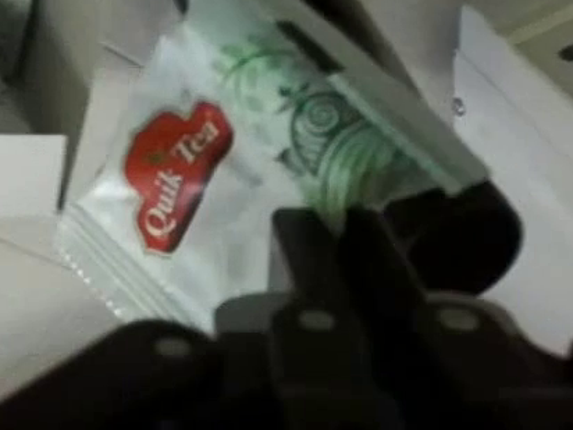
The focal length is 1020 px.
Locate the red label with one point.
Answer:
(178,177)

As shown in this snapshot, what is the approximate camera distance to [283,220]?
16.4 centimetres

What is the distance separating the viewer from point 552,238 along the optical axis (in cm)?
45.0

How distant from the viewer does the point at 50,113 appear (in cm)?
31.8

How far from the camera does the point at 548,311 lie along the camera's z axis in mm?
481

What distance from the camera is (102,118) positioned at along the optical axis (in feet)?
1.468

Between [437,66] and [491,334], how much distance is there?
1.258ft

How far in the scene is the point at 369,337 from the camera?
13.7 centimetres

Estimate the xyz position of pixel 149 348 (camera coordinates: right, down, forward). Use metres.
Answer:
(-0.016, 0.015, 0.118)

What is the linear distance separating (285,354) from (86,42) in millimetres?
200

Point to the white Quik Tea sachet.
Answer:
[259, 124]

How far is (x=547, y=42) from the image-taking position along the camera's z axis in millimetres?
427

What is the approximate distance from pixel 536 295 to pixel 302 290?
36.5 centimetres

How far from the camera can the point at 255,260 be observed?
0.588ft

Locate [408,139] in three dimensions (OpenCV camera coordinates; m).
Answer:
(0.019, -0.012, 0.167)
